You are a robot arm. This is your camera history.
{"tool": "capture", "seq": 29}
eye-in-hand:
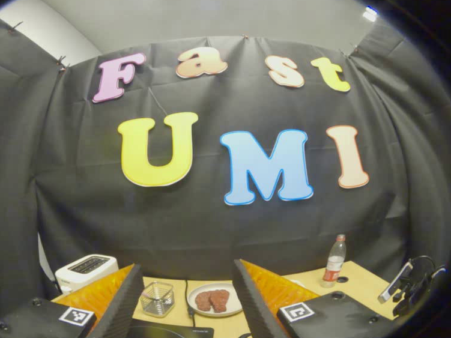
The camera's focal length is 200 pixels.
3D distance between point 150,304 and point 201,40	58 inches.
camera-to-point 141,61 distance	34 inches.
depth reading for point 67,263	23 inches.
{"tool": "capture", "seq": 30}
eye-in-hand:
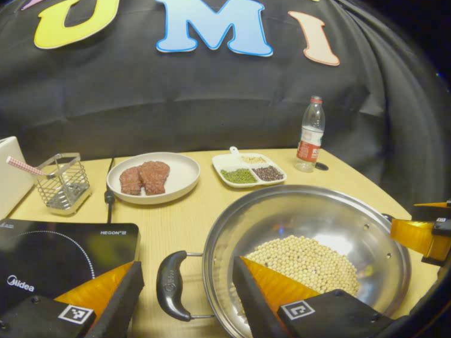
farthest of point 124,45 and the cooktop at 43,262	Point 124,45.
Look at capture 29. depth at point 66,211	25 inches.
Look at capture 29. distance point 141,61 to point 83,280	47 inches.
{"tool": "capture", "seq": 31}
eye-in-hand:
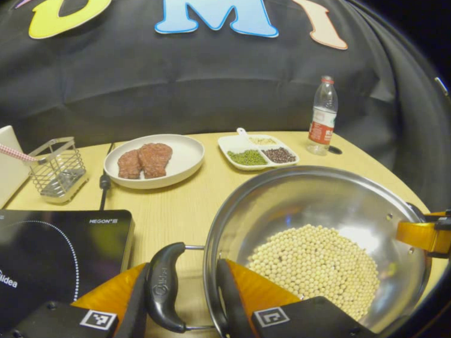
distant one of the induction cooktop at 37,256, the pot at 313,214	The pot.
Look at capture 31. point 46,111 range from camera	14 inches.
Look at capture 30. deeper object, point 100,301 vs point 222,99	Point 222,99.
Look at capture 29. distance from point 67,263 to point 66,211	13 inches.
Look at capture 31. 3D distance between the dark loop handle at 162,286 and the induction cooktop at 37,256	6 inches.
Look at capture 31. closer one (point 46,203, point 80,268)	Point 80,268.
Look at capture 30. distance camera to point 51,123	15 inches.
